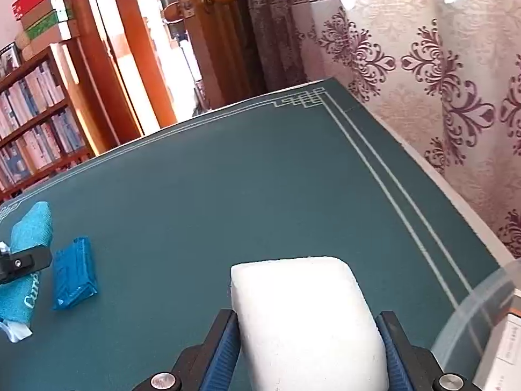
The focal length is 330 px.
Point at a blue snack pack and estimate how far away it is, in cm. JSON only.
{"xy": [76, 285], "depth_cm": 24.3}
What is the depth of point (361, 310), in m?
0.108
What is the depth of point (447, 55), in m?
0.204
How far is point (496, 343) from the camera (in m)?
0.136
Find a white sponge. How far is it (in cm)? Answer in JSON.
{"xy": [311, 343], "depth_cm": 9.7}
